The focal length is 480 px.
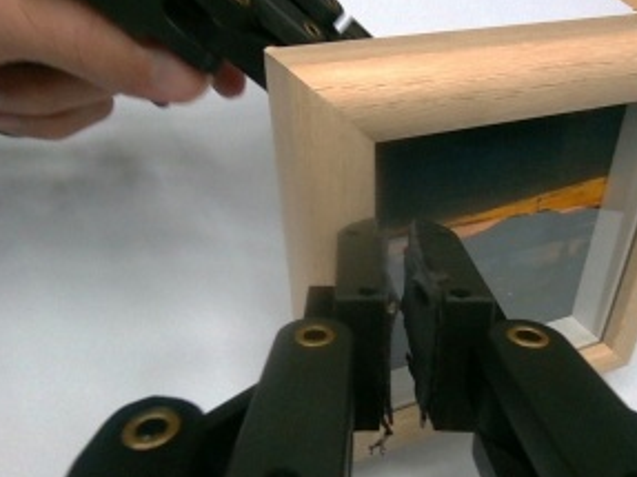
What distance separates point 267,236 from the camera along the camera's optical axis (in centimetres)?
21.4

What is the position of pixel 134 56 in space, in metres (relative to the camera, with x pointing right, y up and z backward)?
(-0.046, 0.046, -0.124)

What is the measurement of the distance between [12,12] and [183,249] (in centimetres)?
10.8

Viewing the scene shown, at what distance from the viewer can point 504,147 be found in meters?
0.104

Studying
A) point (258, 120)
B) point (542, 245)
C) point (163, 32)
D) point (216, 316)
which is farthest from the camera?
point (258, 120)

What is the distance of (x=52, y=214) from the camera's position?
8.46 inches

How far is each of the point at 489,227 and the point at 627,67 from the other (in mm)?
48

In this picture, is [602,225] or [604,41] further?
[602,225]

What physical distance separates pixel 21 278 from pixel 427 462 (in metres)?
0.169

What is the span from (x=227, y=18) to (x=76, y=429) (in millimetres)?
138

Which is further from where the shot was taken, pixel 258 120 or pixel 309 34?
pixel 258 120

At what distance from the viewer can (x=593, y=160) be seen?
126 millimetres

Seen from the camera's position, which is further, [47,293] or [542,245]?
[47,293]

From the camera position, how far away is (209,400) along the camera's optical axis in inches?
6.72

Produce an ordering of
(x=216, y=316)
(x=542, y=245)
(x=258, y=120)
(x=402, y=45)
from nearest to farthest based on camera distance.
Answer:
1. (x=402, y=45)
2. (x=542, y=245)
3. (x=216, y=316)
4. (x=258, y=120)

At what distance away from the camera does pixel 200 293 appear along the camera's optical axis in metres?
0.196

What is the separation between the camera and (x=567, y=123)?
0.351ft

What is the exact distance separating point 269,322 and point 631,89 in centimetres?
14.0

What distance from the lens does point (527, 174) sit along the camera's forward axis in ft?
0.378

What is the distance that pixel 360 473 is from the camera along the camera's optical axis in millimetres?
158

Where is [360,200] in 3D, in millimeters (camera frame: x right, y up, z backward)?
(8, 7, -93)

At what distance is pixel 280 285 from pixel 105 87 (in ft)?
0.326

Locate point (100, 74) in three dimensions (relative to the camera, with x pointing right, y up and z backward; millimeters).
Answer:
(-56, 42, -127)
